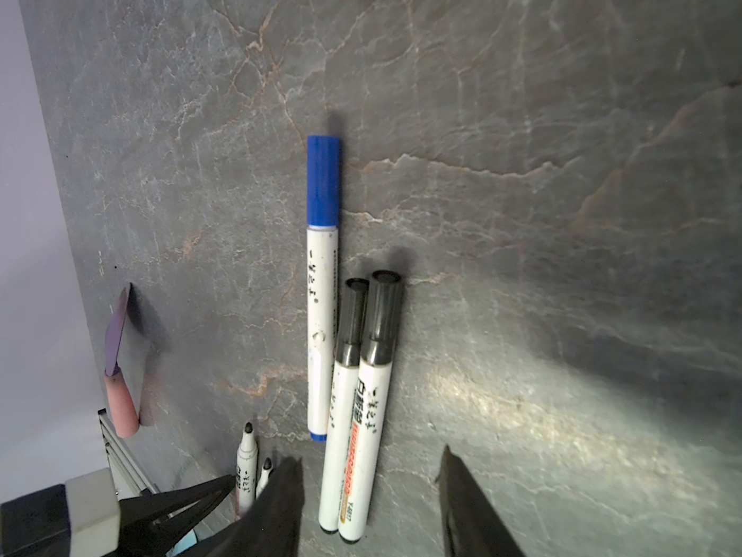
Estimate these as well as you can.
Does nudging the black cap located at <387, 283> on its right side, as the camera sees it, move it farther or closer, relative to the purple scoop located at <115, 327>? Answer: Closer.
To stop the purple scoop located at <115, 327> from being pushed sideways into the blue cap located at <324, 146>, which side of the purple scoop located at <115, 327> should a stopper go on, left or right, as the camera sees it? Answer: Right.
Would the blue cap located at <324, 146> need a longer hook than the purple scoop located at <115, 327> to pull it in to the camera? Answer: No.
If someone wrongly assumed the black cap located at <387, 283> and the purple scoop located at <115, 327> were equally far from the camera, would they underestimate or overestimate how big the purple scoop located at <115, 327> is compared with the black cap located at <387, 283>? Answer: Underestimate.
